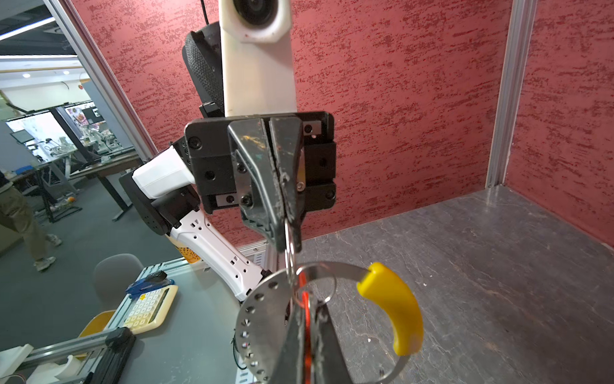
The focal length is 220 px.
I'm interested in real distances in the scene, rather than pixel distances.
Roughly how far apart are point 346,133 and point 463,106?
0.353 metres

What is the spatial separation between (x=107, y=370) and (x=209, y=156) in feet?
2.329

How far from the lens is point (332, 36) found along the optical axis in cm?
54.7

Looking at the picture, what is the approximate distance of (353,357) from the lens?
0.451 meters

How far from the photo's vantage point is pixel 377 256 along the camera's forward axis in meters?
0.632

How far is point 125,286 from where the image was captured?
942mm

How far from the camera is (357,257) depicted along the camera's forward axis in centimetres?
65.0

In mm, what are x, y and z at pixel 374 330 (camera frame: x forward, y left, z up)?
(482, -144, -275)

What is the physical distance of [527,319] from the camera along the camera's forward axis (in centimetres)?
43.0

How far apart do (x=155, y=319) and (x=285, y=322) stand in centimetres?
68.9

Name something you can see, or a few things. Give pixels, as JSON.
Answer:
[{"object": "red key", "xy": [303, 287]}, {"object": "yellow sleeve", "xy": [394, 307]}, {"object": "keyring", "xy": [266, 307]}]

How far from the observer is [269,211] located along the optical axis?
0.307 ft

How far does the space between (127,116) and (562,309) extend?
103.2 cm

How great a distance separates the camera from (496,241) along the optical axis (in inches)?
22.82

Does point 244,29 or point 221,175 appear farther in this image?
point 221,175

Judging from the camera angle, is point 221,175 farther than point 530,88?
No

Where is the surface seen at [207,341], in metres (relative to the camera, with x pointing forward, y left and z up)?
(0.556, 0.247, -0.345)

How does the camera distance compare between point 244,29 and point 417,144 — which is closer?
point 244,29
